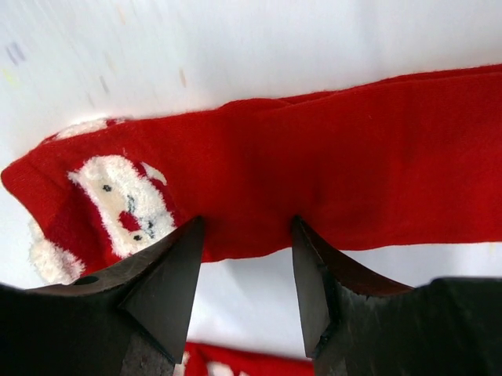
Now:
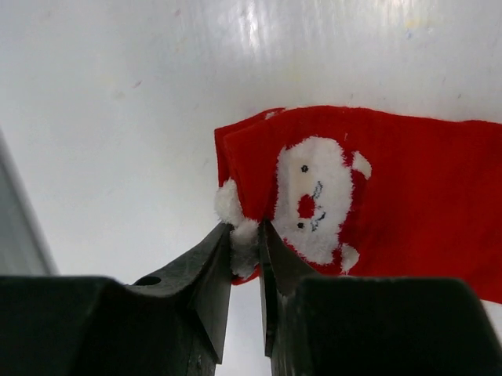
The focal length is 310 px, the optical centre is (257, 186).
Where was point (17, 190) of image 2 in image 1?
out of view
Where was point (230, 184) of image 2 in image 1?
moved
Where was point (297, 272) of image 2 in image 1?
on the gripper
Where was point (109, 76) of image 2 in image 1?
out of view
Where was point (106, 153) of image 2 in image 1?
out of view
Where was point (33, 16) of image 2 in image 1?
out of view
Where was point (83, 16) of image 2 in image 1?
out of view
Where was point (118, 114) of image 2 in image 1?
out of view
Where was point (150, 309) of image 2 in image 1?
on the gripper
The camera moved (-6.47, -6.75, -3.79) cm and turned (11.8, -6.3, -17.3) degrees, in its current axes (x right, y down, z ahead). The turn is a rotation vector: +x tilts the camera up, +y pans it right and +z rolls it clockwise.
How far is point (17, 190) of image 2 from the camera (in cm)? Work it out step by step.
Match in image 1: out of view, so can't triangulate
Estimated depth ≈ 22.7 cm
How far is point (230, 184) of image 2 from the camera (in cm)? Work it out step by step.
Match in image 1: it moved, so can't triangulate
Estimated depth ≈ 14.0 cm
